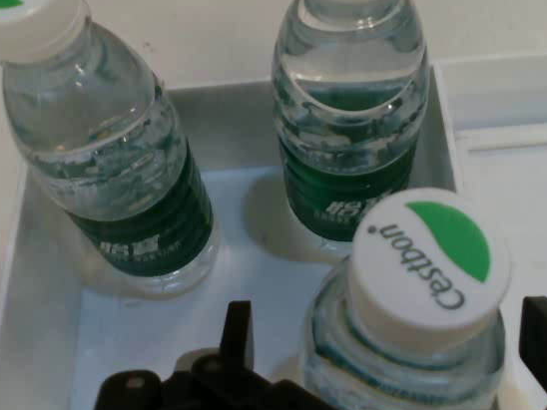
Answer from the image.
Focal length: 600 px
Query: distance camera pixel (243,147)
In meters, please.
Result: 0.346 m
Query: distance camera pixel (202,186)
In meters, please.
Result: 0.291 m
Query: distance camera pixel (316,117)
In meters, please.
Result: 0.220 m
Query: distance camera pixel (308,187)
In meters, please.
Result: 0.264 m
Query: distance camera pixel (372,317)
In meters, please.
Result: 0.127 m
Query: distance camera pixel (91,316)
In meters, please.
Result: 0.327 m
